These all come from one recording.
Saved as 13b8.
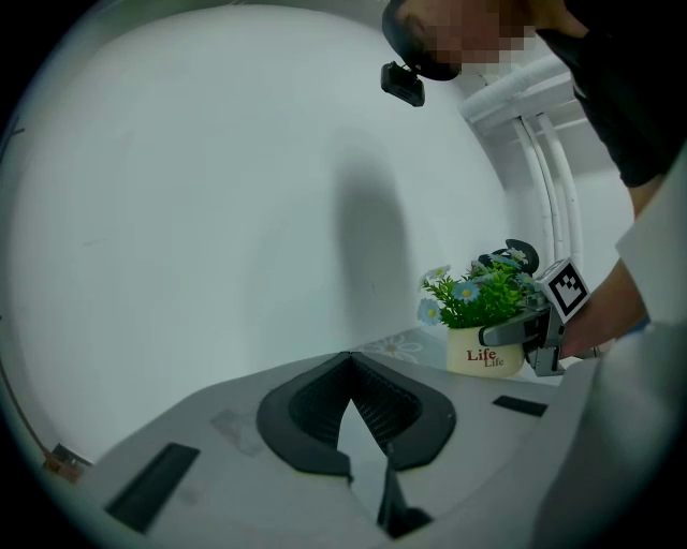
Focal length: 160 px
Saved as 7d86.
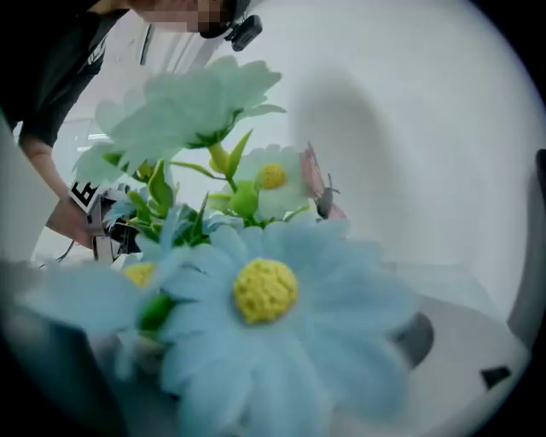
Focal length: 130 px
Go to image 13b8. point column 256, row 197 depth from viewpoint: 28 cm.
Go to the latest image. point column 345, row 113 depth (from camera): 21 cm.
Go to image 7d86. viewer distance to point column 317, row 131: 26 cm.
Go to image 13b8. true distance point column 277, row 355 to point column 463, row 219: 74 cm.
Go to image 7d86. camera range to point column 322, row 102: 24 cm.
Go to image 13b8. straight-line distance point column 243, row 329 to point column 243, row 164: 33 cm.
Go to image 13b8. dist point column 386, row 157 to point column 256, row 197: 36 cm.
